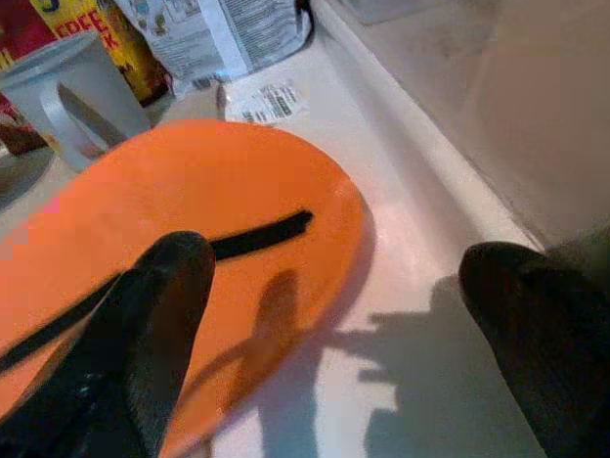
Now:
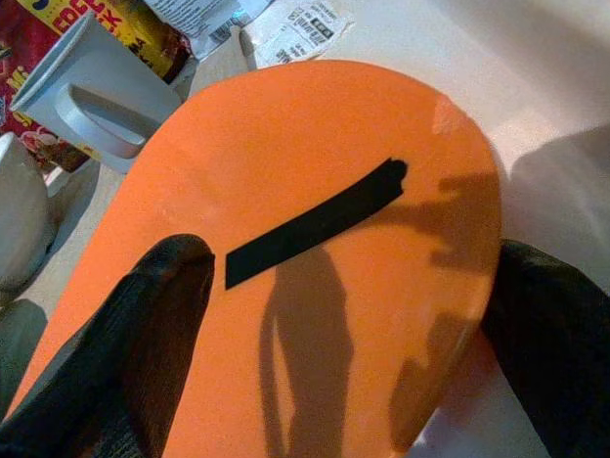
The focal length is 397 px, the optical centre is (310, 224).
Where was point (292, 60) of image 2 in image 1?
[254, 122]
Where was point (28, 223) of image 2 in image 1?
out of view
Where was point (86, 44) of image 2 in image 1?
[85, 56]
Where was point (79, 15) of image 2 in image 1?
[82, 29]
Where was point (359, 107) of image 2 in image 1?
[291, 168]
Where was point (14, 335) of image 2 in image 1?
out of view
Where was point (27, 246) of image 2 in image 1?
out of view
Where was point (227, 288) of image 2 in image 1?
hidden
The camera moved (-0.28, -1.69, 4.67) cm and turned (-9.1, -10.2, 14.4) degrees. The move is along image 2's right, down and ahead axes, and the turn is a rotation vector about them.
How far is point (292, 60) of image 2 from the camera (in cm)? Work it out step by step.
In image 1: (254, 122)
Lens distortion: small
With the camera's turn undone = (254, 122) rotated by (9.1, 10.2, -14.4) degrees = (291, 63)
Parallax in y = 63 - 60 = 3 px, too small to triangulate
Depth by eye ≈ 22.5 cm
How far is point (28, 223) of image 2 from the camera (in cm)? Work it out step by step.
In image 1: out of view, so can't triangulate
Depth by eye ≈ 30.0 cm
